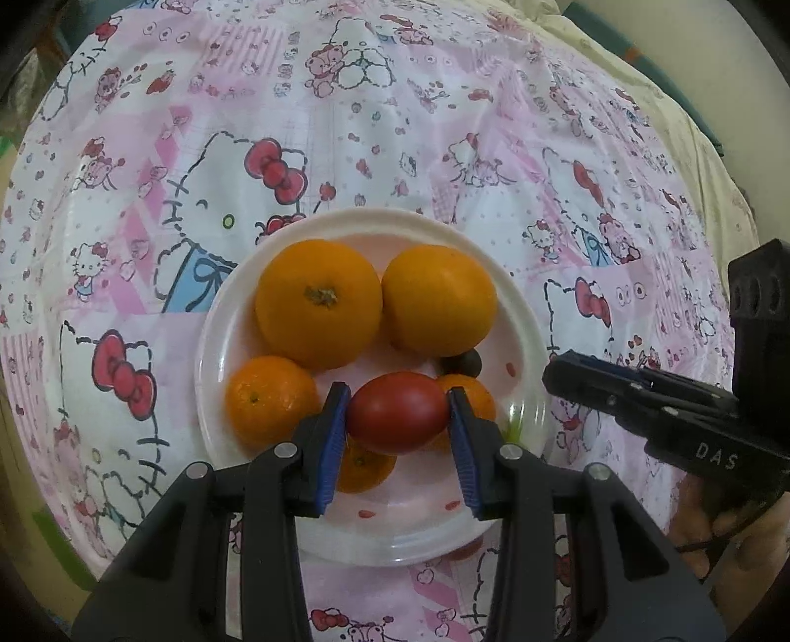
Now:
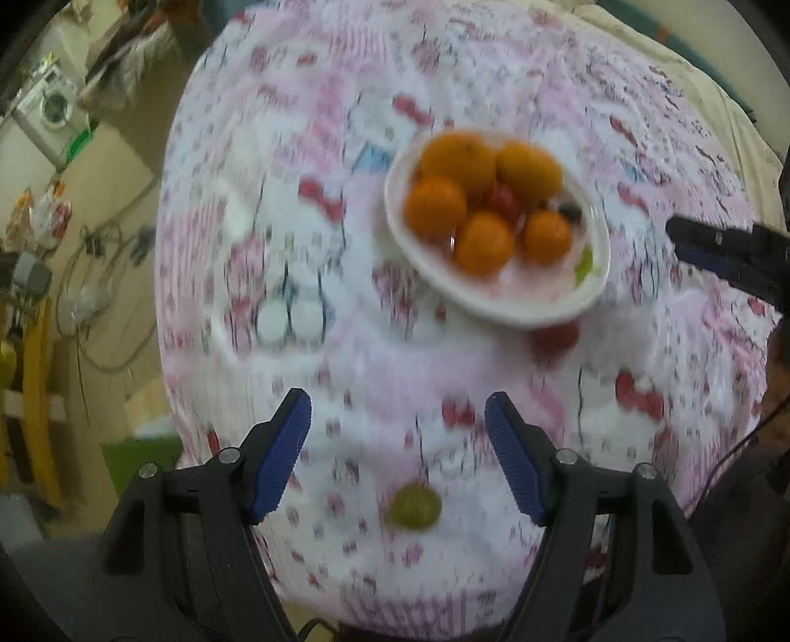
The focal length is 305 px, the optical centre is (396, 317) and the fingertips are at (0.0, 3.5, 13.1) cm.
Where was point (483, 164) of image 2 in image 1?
[357, 310]
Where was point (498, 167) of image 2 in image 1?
[386, 300]
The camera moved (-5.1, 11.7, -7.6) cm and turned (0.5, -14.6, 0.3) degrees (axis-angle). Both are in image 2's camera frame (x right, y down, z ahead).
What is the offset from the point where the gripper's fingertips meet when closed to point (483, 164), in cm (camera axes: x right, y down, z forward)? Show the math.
Match in image 1: (357, 310)
Lens distortion: too large to triangulate
Depth by eye: about 20.3 cm
Right of the camera: about 6.5 cm
Down from the camera: about -11.5 cm
From the fingertips = (right, down, depth) - fingertips = (6.5, -11.5, 20.3) - (0.0, 3.5, 13.1) = (6.5, -15.0, 7.2) cm
Between the fingers? no
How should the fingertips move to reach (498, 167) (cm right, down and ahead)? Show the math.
Match in image 1: (386, 300)
Lens distortion: too large to triangulate
Depth by eye: about 21.7 cm
Right of the camera: about 8.3 cm
Down from the camera: about -12.2 cm
From the fingertips = (right, down, depth) - fingertips = (8.3, -12.2, 21.7) - (0.0, 3.5, 13.1) = (8.3, -15.7, 8.6) cm
Between the fingers? no
